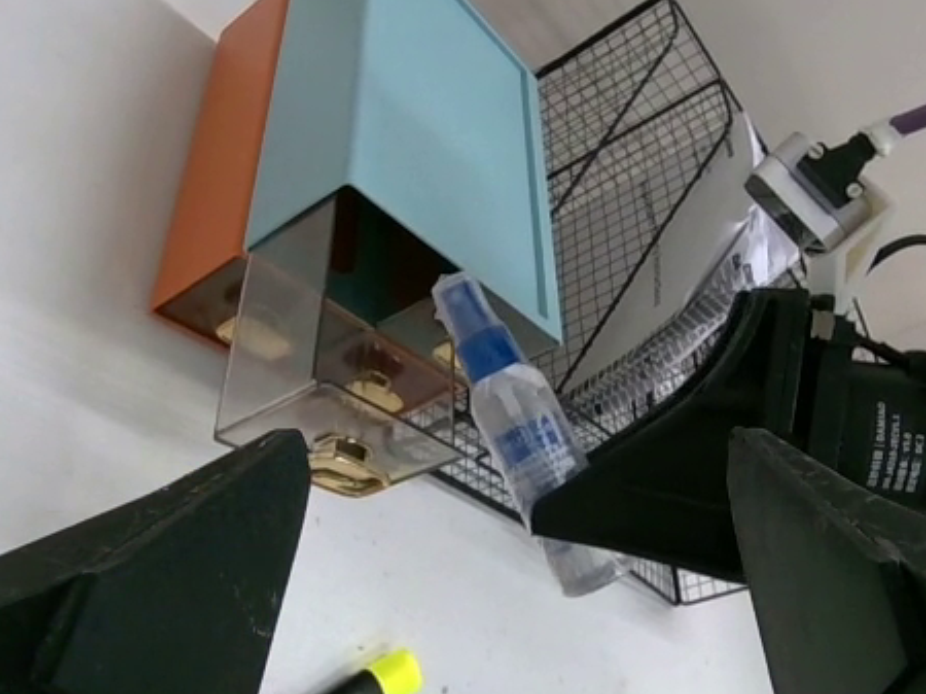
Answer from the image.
Which one are the fingertips closer to: the bottle located at <521, 423> or the yellow-capped marker located at <375, 690>?
bottle
